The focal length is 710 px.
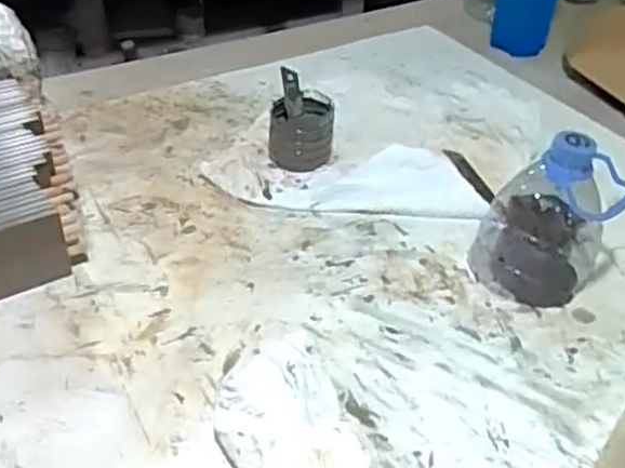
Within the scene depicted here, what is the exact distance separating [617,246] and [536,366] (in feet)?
0.547

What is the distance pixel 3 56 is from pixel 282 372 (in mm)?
517

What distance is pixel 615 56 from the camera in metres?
0.835

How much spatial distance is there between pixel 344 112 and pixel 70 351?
40.3 cm

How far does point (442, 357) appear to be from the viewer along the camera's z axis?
53.3 cm

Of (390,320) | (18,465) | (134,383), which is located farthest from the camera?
(390,320)

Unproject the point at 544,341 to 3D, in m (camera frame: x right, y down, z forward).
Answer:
(0.177, 0.082, 0.550)

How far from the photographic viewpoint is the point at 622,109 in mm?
802

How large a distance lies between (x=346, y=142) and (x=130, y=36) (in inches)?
56.21

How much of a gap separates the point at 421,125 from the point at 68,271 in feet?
1.298

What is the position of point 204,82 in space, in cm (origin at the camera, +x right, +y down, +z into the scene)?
(-13.4, -18.8, 86.9)

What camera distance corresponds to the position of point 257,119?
778 millimetres

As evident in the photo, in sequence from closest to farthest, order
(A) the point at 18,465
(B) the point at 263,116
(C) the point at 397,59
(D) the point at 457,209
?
(A) the point at 18,465 → (D) the point at 457,209 → (B) the point at 263,116 → (C) the point at 397,59

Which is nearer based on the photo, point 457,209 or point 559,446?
point 559,446

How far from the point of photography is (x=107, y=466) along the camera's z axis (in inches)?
17.70

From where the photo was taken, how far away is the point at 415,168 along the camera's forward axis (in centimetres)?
67.3

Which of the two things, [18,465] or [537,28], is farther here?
[537,28]

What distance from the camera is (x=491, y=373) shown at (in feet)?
1.710

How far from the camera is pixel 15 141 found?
0.645 meters

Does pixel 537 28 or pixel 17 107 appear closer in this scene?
pixel 17 107

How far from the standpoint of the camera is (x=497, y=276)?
1.922 ft

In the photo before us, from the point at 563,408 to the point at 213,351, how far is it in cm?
25.2

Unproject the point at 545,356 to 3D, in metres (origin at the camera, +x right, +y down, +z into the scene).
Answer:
(0.174, 0.091, 0.537)
